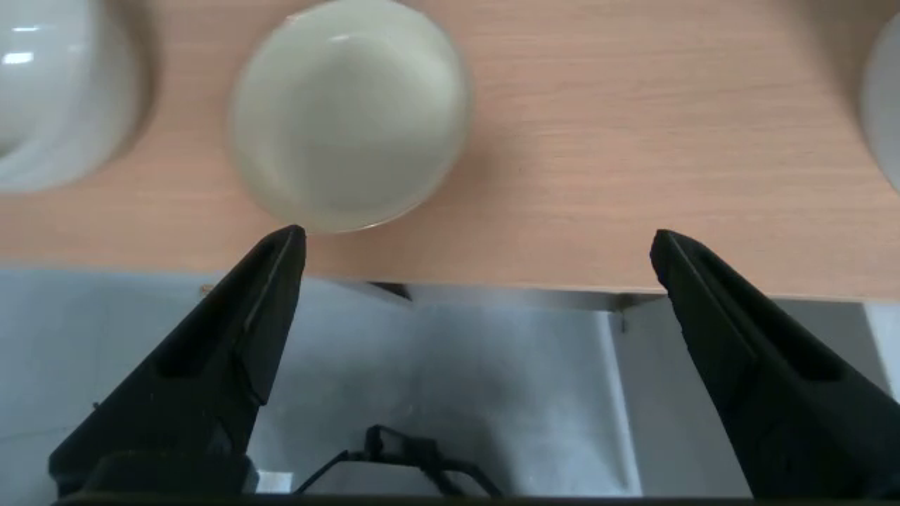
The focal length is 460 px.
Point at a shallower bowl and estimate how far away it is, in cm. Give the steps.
Location: (349, 114)
Edges: (229, 116), (468, 116)
Span in the image = 468 - 229 = 239 px
Real span ≈ 14.7 cm
Depth = focal length · real span / span in the image = 460 · 14.7 / 239 = 28.3 cm
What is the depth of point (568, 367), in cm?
99.6
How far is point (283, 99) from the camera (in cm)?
29.5
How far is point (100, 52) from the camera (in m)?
0.26
